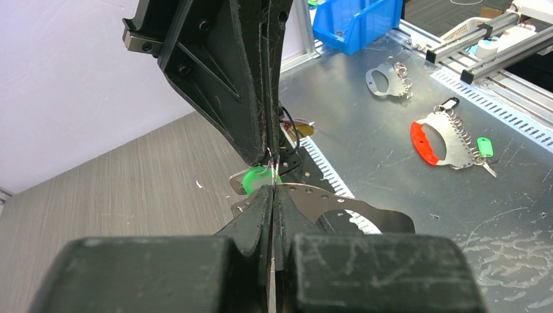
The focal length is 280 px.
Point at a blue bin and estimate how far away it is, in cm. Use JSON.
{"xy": [352, 21], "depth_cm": 74.9}
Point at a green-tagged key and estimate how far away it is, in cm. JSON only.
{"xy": [484, 143], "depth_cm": 52.9}
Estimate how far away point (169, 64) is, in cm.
16.0
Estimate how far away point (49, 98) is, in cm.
70.5
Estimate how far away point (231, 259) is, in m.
0.040
